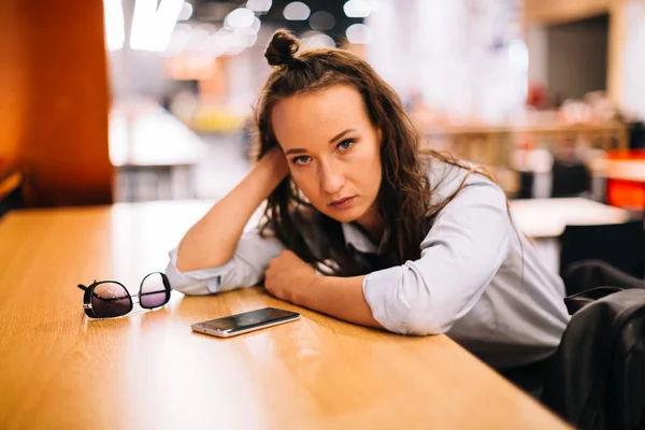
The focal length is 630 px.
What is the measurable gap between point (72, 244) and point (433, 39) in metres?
9.38

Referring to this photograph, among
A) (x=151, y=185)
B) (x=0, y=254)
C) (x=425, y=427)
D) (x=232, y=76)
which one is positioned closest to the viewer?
(x=425, y=427)

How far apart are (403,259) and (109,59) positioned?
2.36 metres

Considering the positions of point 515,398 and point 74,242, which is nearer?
point 515,398

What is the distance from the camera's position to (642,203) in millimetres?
4328

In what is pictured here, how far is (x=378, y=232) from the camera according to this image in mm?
1657

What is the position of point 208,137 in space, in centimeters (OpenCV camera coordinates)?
(-320, -218, 1775)

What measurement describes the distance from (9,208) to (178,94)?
19.5 meters

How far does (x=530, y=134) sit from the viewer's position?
26.4 feet

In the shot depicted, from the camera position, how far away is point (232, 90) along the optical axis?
21.3 meters

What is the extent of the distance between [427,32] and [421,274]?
1011 centimetres

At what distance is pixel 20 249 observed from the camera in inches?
82.0

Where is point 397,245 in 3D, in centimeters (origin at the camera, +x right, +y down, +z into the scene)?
(18, 7, 154)

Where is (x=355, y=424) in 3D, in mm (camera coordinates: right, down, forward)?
(40, 257, 780)

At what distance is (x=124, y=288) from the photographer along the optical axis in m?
1.30

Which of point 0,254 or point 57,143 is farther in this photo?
point 57,143

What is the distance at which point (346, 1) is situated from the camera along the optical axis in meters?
15.3

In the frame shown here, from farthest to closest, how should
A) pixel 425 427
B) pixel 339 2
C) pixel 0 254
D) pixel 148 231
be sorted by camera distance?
pixel 339 2
pixel 148 231
pixel 0 254
pixel 425 427

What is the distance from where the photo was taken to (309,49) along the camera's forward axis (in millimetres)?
1491

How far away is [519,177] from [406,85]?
16.8 feet

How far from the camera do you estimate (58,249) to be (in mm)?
2090

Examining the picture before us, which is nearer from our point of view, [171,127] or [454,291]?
[454,291]

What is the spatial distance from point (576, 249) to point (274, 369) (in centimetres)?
177
